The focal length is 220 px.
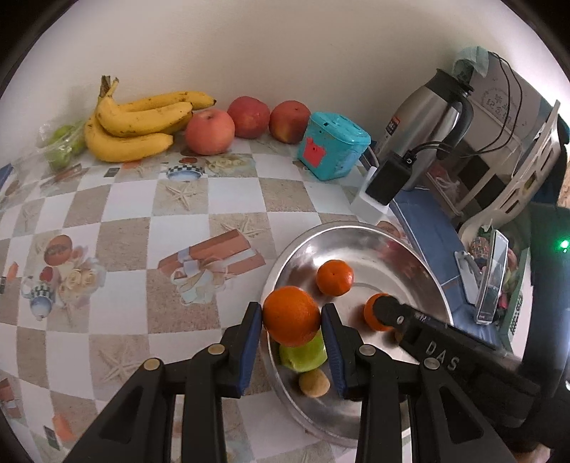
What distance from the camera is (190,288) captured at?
0.181 metres

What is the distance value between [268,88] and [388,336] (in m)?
0.447

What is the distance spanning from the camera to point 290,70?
0.309 meters

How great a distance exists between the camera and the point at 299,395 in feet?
0.486

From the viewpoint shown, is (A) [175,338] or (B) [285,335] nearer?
(B) [285,335]

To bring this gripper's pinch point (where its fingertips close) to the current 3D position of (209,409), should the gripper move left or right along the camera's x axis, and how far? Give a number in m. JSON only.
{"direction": "left", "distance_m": 0.022}

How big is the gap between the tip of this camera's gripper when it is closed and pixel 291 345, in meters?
0.023

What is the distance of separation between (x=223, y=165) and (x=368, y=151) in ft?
0.989

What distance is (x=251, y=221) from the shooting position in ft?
0.779

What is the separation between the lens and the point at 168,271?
0.182 metres

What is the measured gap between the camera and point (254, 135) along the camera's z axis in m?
0.322

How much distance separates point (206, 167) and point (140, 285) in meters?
0.175

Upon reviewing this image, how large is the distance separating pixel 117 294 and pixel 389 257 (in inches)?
11.94

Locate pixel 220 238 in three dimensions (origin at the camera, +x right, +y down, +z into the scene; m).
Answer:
(-0.070, -0.013, 0.216)

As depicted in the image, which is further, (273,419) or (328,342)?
(273,419)

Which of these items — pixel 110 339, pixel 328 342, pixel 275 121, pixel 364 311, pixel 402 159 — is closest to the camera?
pixel 328 342

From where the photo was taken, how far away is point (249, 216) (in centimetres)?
24.1

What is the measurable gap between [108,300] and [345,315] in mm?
234

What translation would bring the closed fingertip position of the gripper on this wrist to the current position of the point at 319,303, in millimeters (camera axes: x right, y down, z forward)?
(31, 17, 80)

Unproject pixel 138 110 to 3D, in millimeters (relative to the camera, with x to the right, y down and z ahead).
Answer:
(-223, -209, 218)

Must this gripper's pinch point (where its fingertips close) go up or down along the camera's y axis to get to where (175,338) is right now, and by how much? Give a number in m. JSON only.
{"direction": "down", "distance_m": 0.039}

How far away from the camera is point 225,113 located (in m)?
0.251

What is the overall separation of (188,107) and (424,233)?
43.3 centimetres

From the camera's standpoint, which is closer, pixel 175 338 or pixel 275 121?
pixel 175 338

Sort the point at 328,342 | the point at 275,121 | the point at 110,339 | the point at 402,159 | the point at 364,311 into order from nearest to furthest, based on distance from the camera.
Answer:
the point at 328,342, the point at 110,339, the point at 364,311, the point at 402,159, the point at 275,121

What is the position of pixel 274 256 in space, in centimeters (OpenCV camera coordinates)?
(-1.5, 0.6, 22.4)

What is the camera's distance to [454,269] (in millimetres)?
318
